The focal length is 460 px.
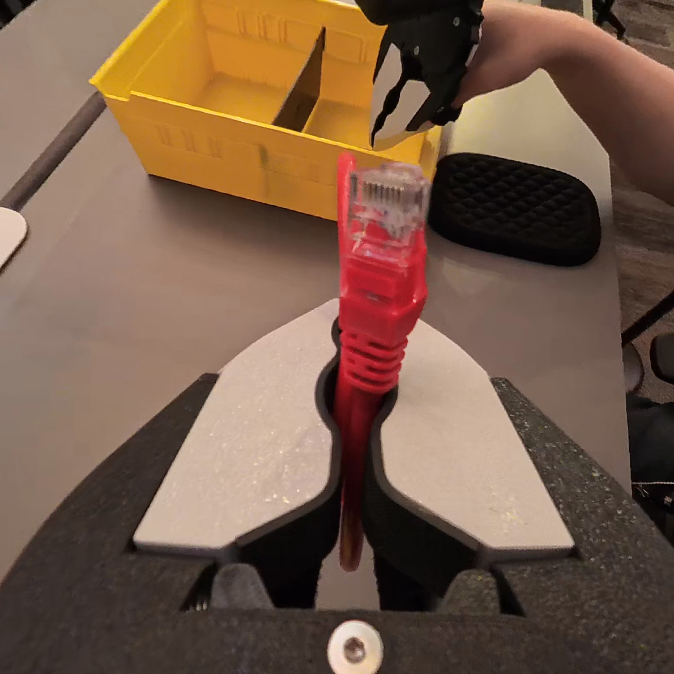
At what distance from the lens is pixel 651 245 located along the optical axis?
4.710ft

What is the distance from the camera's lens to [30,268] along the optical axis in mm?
413

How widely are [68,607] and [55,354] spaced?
1.216ft

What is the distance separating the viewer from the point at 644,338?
127.6cm

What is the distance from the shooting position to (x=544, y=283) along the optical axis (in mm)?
440

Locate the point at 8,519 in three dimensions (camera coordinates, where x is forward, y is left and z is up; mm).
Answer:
(319, 217, -121)

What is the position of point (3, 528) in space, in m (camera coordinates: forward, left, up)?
(0.316, 0.218, -0.125)

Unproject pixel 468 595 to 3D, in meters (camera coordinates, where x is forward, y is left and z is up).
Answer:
(0.057, -0.017, -0.032)

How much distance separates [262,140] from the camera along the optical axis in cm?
38.3

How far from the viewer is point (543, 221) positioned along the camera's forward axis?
1.488 ft

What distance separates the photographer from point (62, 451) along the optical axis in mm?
342

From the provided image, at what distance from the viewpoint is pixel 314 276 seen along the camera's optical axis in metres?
0.43

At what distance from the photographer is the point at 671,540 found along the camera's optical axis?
1.475 feet
